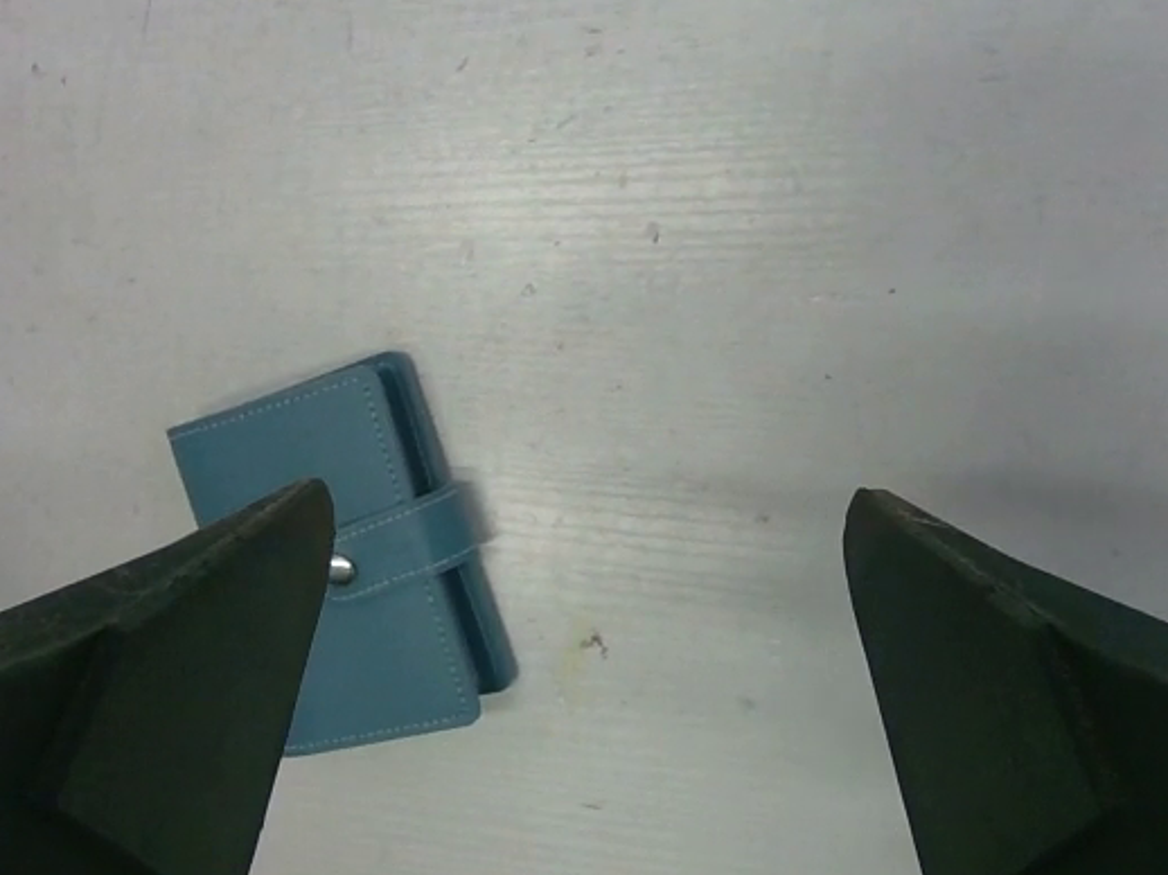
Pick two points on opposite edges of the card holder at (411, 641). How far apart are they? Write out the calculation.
Actual size ≈ 10.4 cm
Edges: (284, 388), (416, 731)
Size in pixels = √((416 - 284)² + (731 - 388)²) = 368 px
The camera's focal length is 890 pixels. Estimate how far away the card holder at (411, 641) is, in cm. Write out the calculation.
Depth = focal length × actual size / size in pixels = 890 × 10.4 / 368 = 25.2 cm
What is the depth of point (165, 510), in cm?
28.2
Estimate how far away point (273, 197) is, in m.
0.261
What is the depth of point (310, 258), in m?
0.261
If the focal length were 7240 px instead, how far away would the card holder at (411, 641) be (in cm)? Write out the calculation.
Depth = focal length × actual size / size in pixels = 7240 × 10.4 / 368 = 204.6 cm
